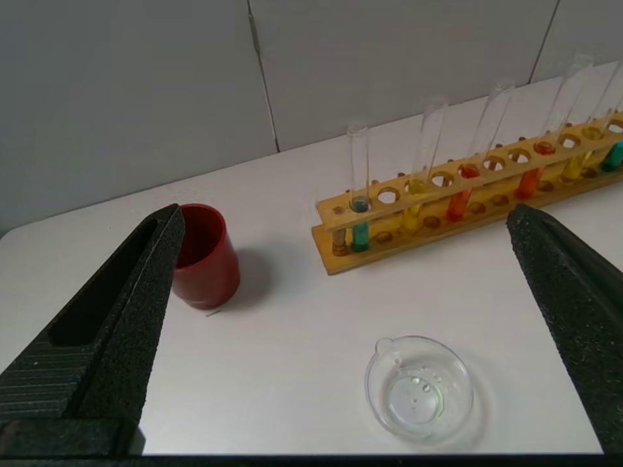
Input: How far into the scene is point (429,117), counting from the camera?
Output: 34.0 cm
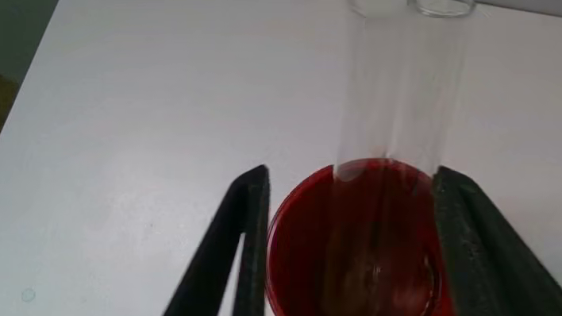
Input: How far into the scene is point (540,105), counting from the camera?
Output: 29.3 cm
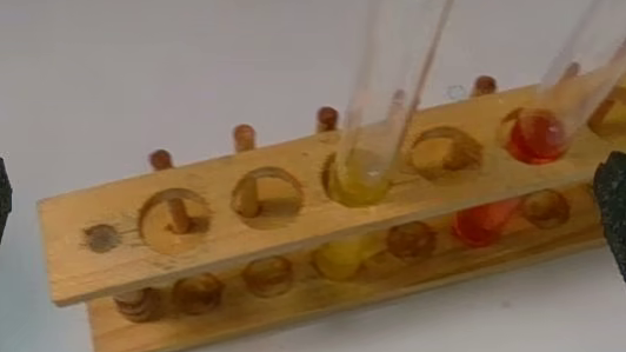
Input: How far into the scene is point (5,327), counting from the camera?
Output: 30.9 cm
